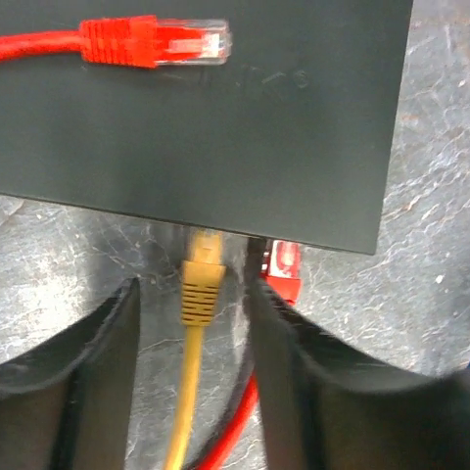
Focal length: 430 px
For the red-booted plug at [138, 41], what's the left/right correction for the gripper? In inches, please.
Roughly 0.6 inches to the left for the red-booted plug at [138, 41].
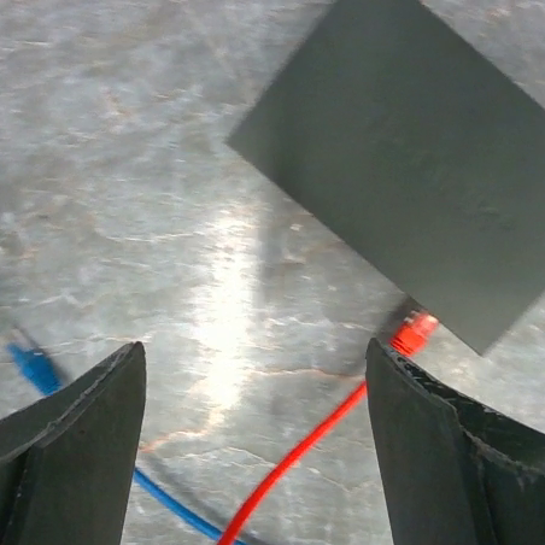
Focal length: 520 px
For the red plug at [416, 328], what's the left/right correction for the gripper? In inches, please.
Roughly 3.0 inches to the right for the red plug at [416, 328].
